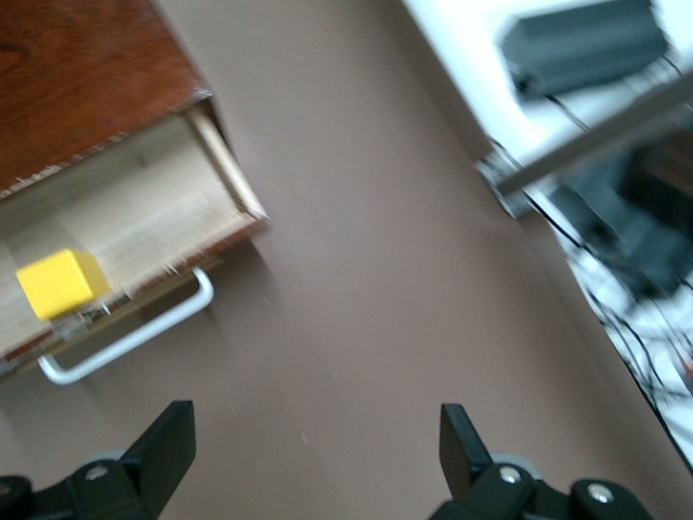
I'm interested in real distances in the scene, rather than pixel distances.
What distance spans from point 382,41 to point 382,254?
1.070 ft

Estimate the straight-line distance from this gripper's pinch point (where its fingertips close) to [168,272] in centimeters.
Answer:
26.0

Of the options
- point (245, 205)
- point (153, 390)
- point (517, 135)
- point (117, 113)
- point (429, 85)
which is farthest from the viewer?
point (429, 85)

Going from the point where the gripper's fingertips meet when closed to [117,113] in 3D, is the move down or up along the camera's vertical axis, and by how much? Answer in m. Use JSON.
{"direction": "up", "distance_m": 0.187}

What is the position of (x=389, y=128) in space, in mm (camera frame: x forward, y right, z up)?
(620, 59, 197)

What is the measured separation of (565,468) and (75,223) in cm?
70.9

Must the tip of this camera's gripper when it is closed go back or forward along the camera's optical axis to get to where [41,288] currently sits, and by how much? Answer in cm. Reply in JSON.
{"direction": "forward", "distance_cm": 20.2}

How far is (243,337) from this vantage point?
557mm

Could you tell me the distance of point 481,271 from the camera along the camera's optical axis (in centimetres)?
61.8

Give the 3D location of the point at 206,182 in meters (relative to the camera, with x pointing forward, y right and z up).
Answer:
(0.452, -0.154, 0.085)

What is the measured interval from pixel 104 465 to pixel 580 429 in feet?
2.22

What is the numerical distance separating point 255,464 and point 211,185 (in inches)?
14.07

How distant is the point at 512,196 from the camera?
59.7 cm

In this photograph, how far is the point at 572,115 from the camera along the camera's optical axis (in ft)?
1.95

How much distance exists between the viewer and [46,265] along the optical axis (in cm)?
37.1

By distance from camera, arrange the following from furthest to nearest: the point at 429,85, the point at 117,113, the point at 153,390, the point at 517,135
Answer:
the point at 429,85 → the point at 517,135 → the point at 153,390 → the point at 117,113

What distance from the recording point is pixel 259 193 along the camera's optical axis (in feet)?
1.90

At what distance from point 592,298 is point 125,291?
610 mm

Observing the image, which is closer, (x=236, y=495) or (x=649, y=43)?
(x=236, y=495)

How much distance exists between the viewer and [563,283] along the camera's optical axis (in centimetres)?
63.6

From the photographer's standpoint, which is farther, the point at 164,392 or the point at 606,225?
the point at 606,225

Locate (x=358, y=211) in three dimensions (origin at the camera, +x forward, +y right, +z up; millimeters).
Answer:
(599, 14, 71)

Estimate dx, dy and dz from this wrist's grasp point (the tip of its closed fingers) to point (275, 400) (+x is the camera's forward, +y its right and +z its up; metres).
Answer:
(0.390, -0.087, -0.124)

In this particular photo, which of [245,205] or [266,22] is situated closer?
[245,205]

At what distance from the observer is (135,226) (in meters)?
0.44

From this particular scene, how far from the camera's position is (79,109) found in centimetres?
35.2

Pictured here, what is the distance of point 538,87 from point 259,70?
1.284 feet
